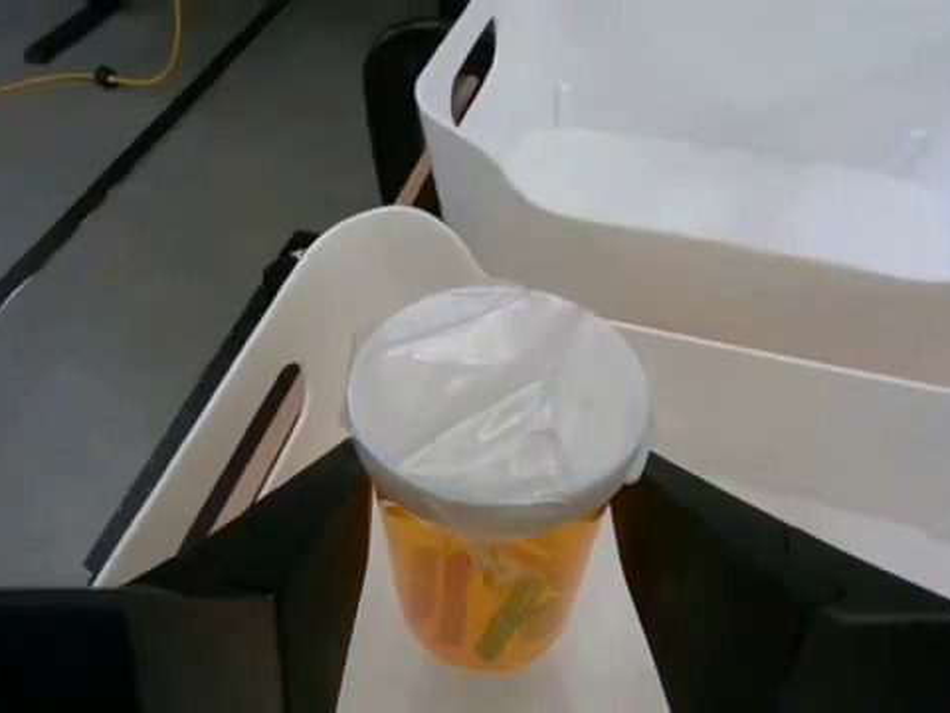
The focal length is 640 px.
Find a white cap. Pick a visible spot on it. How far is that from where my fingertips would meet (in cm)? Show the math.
Where the fingertips would meet: pixel (500, 474), depth ≈ 11.0 cm
White cap: pixel (499, 395), depth ≈ 9.2 cm
Forward = object depth - fingertip depth = 9.2 - 11.0 = -1.8 cm
Right of the fingertips ≈ -0.2 cm
Down from the fingertips ≈ -1.4 cm
Distance = sqrt(forward^2 + right^2 + down^2) = sqrt((-1.8)^2 + (-0.2)^2 + (-1.4)^2) = 2.3 cm
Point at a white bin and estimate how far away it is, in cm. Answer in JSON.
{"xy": [776, 159], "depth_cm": 27.9}
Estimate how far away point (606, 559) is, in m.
0.178
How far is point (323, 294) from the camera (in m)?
0.143
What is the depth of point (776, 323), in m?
0.194
